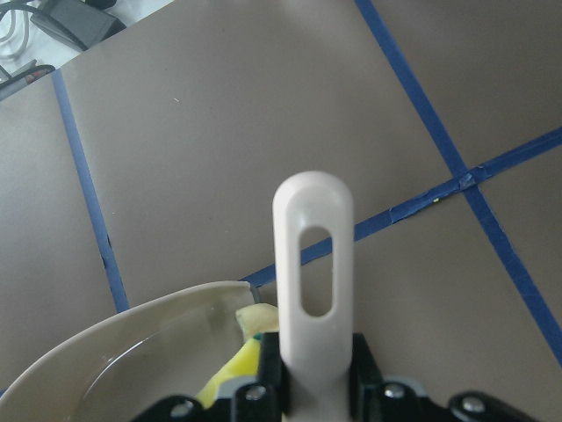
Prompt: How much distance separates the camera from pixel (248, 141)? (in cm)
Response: around 29.4cm

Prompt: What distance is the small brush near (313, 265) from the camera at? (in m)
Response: around 0.264m

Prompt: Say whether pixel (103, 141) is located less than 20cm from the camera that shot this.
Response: no

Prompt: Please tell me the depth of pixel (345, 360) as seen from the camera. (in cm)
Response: around 13.6cm

